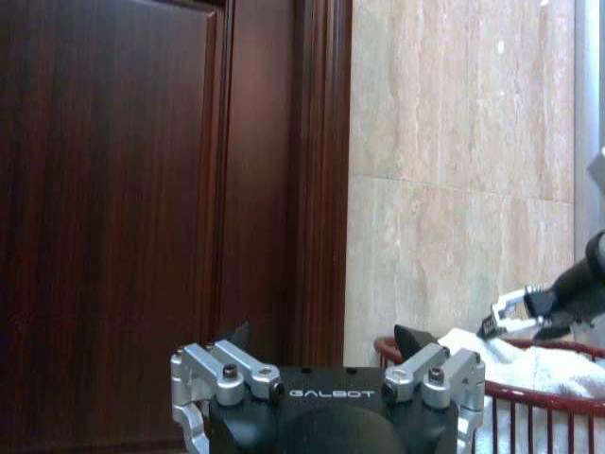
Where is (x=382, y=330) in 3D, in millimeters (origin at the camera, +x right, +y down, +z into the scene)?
(119, 127, 497)

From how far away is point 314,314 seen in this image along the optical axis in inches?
17.95

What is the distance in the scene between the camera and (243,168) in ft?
1.818

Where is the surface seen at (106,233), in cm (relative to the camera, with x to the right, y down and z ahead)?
(-33.4, 0.9, 50.3)

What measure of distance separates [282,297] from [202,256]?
5.88 inches

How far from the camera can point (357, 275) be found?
1.615ft

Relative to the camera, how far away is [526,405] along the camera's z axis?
12.37 inches

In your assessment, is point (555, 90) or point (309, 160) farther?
point (555, 90)

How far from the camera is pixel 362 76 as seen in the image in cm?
51.3

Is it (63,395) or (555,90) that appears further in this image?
(555,90)

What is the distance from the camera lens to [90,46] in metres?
0.506

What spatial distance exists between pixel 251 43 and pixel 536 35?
1.828 feet

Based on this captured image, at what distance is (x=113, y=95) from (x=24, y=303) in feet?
0.930

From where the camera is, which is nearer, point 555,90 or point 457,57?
point 457,57

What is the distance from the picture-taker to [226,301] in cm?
54.0

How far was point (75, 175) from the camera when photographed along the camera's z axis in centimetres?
49.6

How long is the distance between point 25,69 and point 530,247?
897mm

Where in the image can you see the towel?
(558,367)
